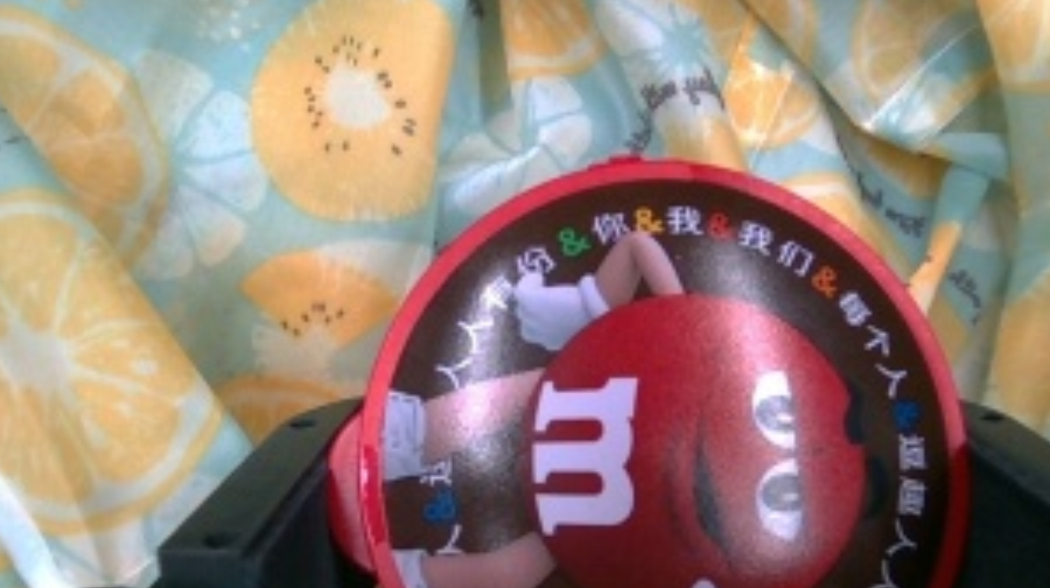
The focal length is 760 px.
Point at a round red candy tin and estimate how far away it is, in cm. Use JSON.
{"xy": [663, 470], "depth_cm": 7.9}
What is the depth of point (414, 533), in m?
0.08
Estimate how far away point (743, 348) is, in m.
0.08
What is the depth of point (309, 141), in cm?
14.9
